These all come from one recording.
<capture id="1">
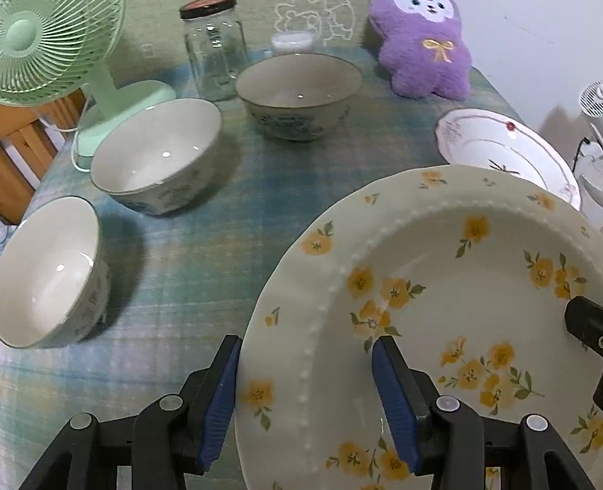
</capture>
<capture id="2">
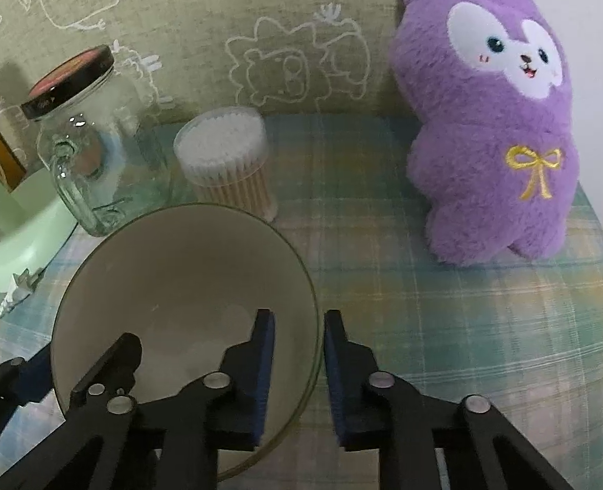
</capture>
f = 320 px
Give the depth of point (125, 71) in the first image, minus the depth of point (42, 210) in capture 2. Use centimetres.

20.0

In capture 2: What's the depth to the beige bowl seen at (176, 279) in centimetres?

16.0

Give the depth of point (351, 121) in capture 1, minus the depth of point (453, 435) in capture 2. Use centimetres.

27.9

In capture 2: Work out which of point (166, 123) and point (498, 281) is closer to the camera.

point (498, 281)

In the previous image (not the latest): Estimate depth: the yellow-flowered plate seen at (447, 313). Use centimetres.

12.9

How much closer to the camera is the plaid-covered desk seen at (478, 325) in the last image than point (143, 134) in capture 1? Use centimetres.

10.2

